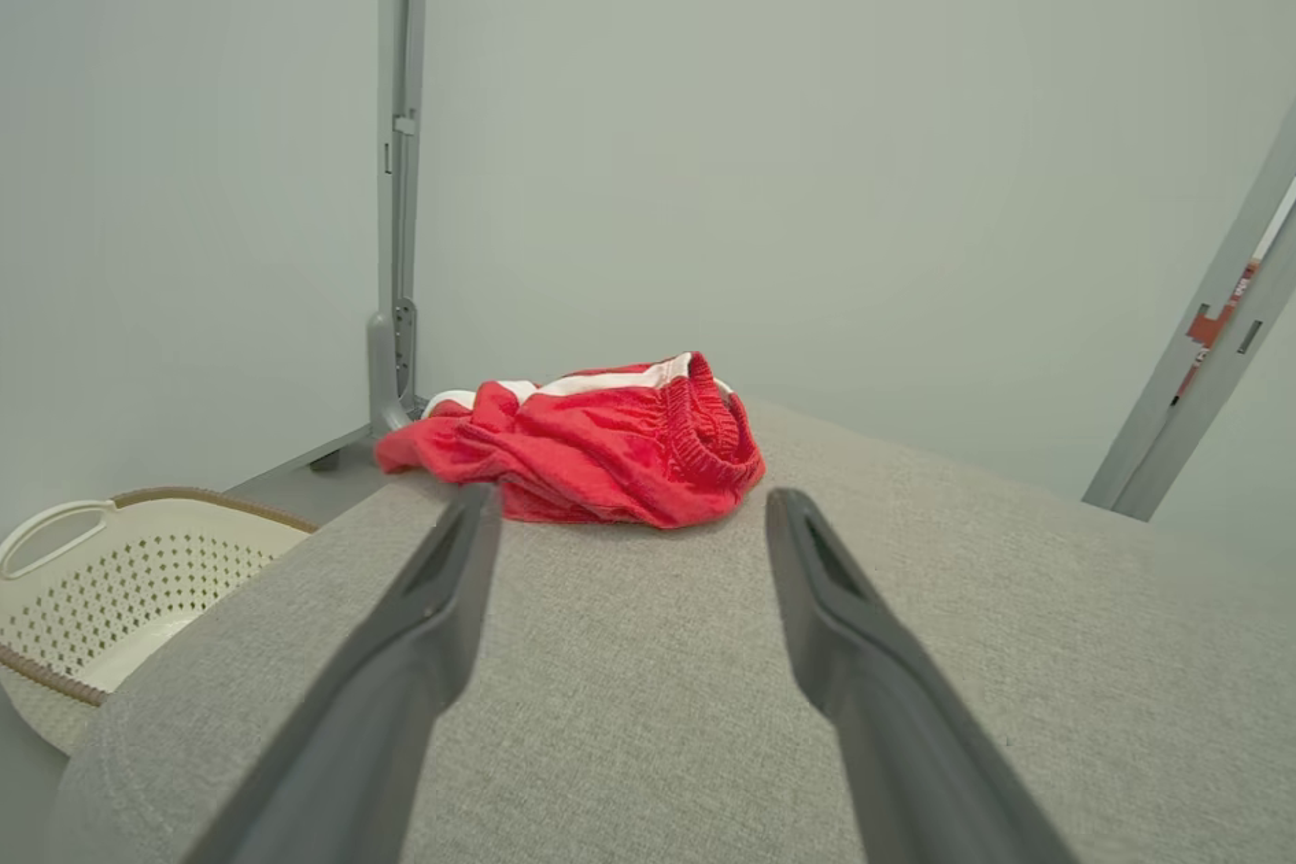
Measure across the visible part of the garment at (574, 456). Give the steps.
True size ≈ 18.7 cm
Endpoints: (435, 477), (750, 430)
Apparent size = sqrt((750 - 435)^2 + (477 - 430)^2) = 318 px
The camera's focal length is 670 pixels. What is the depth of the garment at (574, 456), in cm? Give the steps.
Depth = focal length * true size / apparent size = 670 * 18.7 / 318 = 39.4 cm
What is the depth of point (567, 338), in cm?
96.9
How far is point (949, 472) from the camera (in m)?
0.495
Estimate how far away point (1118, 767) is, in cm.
26.3
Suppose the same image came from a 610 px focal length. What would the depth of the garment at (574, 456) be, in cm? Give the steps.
Depth = focal length * true size / apparent size = 610 * 18.7 / 318 = 35.9 cm
